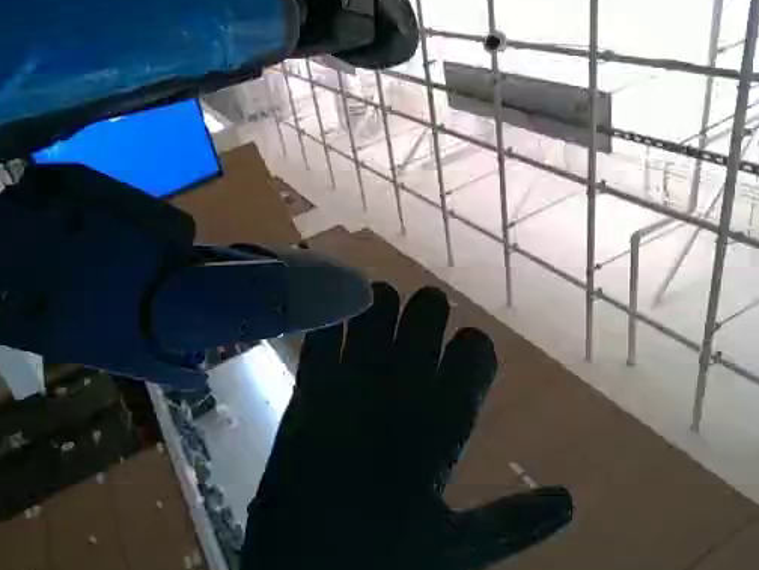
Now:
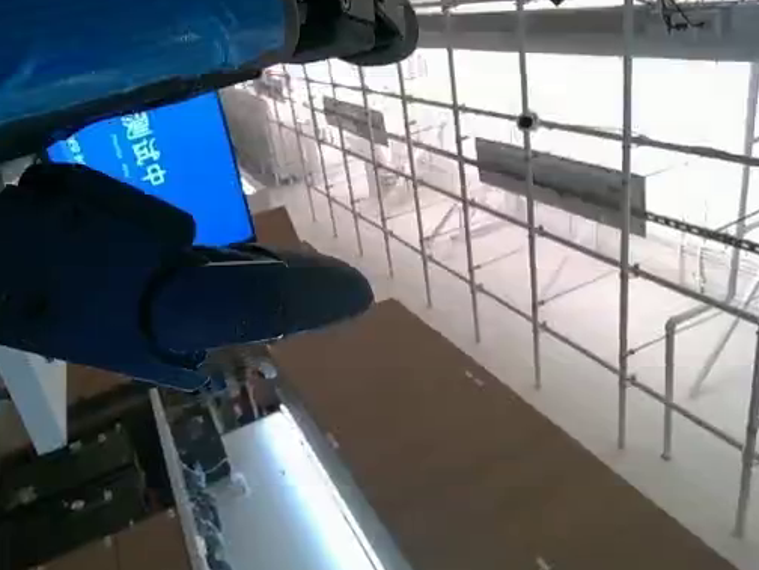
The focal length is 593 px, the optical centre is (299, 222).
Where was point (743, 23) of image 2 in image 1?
out of view
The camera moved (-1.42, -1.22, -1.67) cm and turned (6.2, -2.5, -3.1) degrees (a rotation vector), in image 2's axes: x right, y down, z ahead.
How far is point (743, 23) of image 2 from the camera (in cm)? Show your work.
In image 1: out of view, so can't triangulate
Estimated depth ≈ 186.3 cm
